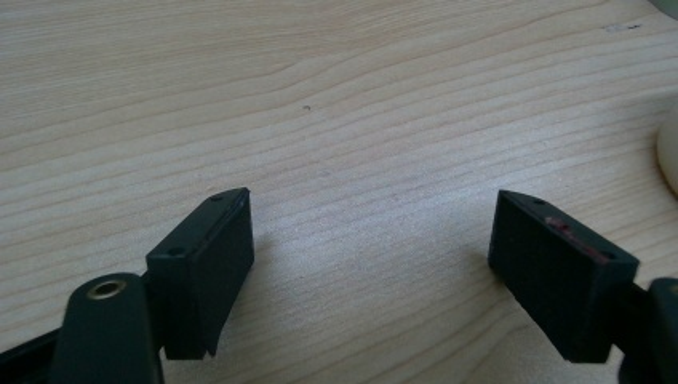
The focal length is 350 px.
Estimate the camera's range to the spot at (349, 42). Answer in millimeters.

152 mm

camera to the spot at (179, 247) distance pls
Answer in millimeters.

63 mm

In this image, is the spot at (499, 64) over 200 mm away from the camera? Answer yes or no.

no

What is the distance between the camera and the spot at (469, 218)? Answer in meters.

0.111 m

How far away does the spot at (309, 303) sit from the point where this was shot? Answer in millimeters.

98 mm

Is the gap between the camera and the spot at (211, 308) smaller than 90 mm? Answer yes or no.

yes

